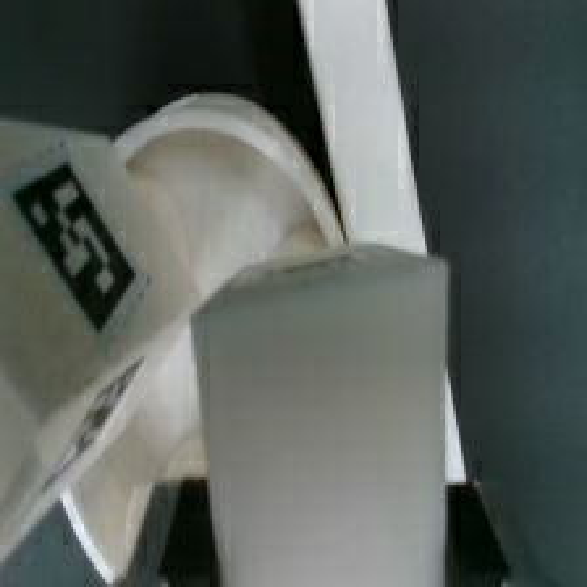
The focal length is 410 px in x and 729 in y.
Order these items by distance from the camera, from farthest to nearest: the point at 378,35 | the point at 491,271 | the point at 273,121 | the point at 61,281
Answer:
the point at 491,271, the point at 273,121, the point at 378,35, the point at 61,281

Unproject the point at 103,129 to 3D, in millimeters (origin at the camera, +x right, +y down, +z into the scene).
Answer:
(-66, -30, 141)

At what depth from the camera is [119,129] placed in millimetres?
142

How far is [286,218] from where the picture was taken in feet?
0.47

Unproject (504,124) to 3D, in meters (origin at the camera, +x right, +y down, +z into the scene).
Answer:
(0.073, -0.033, 0.146)

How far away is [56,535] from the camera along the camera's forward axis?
17.2 cm

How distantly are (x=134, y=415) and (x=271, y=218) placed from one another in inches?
2.63

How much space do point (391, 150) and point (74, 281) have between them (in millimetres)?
81

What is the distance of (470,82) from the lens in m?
0.14

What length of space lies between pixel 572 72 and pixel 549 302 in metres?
0.05

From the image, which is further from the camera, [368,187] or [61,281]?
[368,187]

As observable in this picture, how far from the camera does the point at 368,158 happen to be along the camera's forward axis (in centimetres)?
11.6

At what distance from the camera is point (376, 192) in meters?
0.12

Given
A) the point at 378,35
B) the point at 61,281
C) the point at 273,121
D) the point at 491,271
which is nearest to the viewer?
the point at 61,281

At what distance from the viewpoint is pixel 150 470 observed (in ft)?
0.52

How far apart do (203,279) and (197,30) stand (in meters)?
0.05

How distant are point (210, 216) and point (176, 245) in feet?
0.05

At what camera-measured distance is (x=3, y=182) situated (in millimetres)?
78

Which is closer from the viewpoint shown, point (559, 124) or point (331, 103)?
point (331, 103)

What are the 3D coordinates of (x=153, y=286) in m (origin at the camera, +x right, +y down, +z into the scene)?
(-0.038, 0.000, 0.109)

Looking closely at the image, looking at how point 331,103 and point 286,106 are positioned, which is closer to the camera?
point 331,103

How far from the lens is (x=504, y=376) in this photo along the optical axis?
0.17 meters
